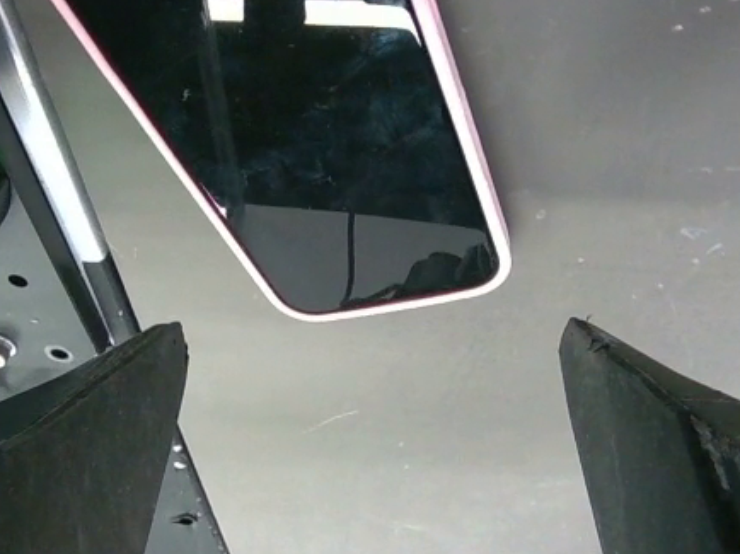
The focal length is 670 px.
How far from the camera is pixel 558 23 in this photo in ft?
0.482

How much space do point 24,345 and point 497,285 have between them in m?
0.173

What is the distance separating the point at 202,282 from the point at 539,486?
0.638 ft

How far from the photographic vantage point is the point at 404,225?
18.2cm

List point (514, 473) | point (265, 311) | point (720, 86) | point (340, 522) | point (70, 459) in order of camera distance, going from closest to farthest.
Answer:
point (70, 459)
point (720, 86)
point (265, 311)
point (514, 473)
point (340, 522)

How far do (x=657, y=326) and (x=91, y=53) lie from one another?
0.623 ft

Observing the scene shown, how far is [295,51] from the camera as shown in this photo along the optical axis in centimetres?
14.5

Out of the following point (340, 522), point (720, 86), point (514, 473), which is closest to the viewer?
point (720, 86)

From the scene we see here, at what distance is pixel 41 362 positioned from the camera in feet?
0.830

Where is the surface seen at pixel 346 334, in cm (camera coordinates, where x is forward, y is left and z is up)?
(23.9, 0.8, -2.1)

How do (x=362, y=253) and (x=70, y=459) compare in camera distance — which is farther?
(x=362, y=253)

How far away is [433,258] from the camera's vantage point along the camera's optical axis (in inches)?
7.51

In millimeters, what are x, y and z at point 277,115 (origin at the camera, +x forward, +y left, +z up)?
(158, 22, 39)

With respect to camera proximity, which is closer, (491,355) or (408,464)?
(491,355)

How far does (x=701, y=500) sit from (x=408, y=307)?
0.127 meters

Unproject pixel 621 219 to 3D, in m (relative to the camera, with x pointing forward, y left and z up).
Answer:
(0.190, -0.072, 0.017)

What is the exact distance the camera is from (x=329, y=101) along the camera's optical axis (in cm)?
15.4

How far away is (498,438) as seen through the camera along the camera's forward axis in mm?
289

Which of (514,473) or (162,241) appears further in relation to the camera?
(514,473)

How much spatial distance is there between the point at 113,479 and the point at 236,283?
0.116m

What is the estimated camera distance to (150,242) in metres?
0.209

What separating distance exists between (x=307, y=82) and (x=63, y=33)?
2.40 inches

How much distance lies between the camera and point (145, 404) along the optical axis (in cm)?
12.5
